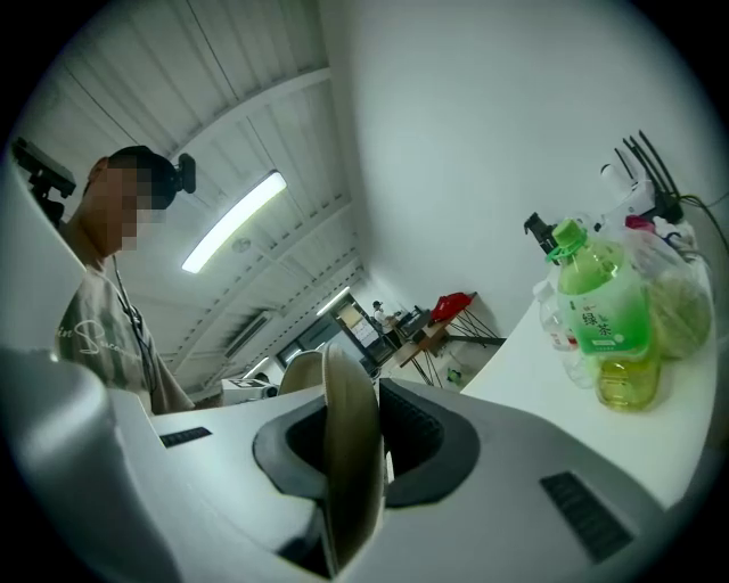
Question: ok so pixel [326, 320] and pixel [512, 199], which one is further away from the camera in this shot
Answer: pixel [326, 320]

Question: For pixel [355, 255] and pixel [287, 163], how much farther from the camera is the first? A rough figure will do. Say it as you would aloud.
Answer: two hundred fifty-nine centimetres

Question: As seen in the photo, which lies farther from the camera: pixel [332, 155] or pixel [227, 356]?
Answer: pixel [227, 356]

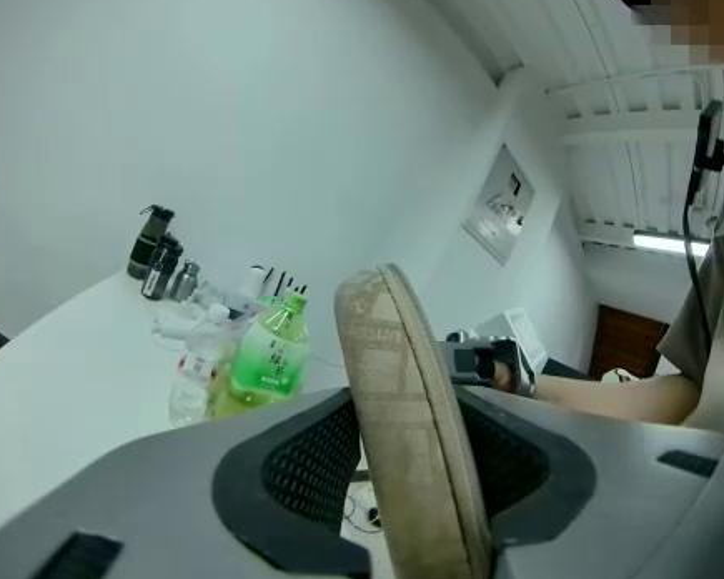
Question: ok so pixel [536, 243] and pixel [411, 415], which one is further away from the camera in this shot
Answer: pixel [536, 243]

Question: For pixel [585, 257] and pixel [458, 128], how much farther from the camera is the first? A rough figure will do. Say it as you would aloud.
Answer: one hundred thirty-four centimetres

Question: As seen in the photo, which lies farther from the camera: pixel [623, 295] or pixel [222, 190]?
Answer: pixel [623, 295]

